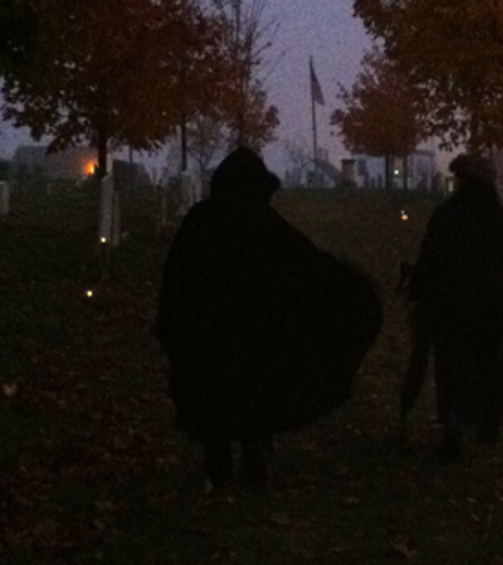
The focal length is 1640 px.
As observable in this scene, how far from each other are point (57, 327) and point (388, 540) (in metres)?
8.15

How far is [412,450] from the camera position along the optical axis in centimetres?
1122

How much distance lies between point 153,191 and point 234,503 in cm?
4541

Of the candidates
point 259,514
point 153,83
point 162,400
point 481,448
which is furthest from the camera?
point 153,83

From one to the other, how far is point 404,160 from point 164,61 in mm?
35879

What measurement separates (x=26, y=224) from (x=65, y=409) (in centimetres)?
1703

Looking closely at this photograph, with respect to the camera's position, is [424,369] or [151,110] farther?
[151,110]

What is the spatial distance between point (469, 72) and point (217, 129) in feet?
128

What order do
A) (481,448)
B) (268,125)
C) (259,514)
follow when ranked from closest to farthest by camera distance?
(259,514), (481,448), (268,125)

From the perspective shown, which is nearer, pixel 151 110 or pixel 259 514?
pixel 259 514

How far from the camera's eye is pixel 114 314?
17.9 metres

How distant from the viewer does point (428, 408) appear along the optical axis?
13.3 m

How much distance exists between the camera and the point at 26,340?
15.2 meters

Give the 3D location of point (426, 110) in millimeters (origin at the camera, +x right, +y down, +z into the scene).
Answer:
(2685, -2626, 24964)

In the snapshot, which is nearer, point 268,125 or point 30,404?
point 30,404

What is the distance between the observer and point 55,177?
67696 millimetres

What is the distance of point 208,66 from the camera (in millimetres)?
29655

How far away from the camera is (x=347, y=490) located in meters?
9.90

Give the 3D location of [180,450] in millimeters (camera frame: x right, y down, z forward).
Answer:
(-467, 1116, 11136)

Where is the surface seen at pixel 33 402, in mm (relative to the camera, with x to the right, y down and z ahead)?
(-1571, 864, 12134)

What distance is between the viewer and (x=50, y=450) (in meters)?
10.8

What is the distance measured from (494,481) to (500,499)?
555mm

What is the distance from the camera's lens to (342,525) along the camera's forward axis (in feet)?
29.3
